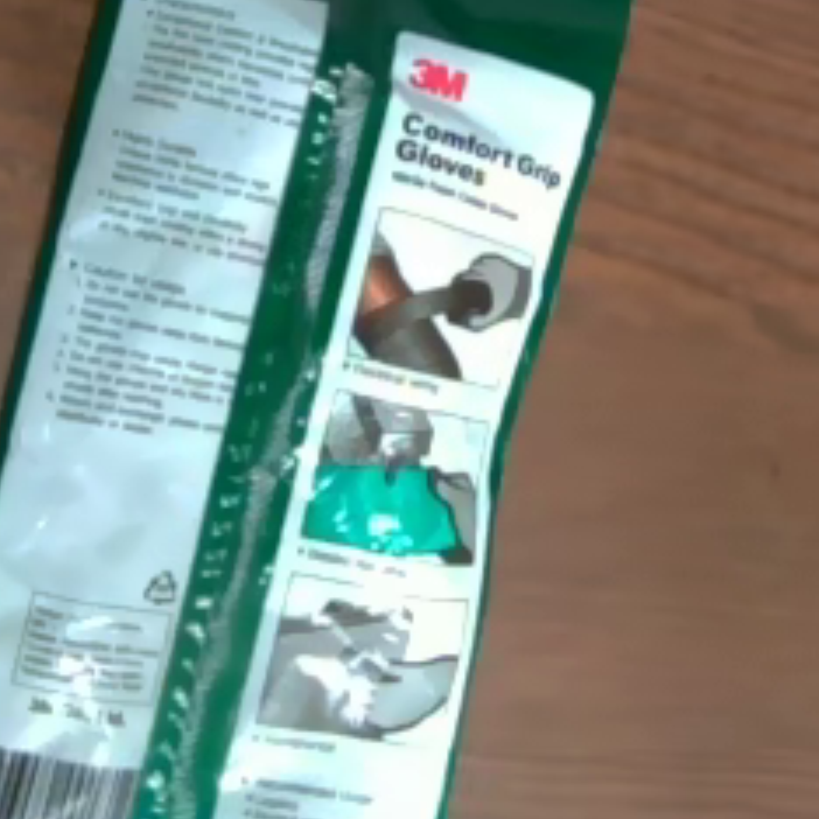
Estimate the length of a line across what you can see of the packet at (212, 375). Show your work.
Actual size ≈ 12.6 cm
Edge pixels: (22, 331), (506, 444)
Apparent size = √((506 − 22)² + (444 − 331)²) = 497 px
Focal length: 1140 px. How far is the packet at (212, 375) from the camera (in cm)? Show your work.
Depth = focal length × actual size / apparent size = 1140 × 12.6 / 497 = 28.9 cm
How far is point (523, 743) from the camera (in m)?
0.32
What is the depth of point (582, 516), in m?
0.33
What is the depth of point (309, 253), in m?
0.29
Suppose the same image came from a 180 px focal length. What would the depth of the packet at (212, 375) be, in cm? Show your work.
Depth = focal length × actual size / apparent size = 180 × 12.6 / 497 = 4.6 cm
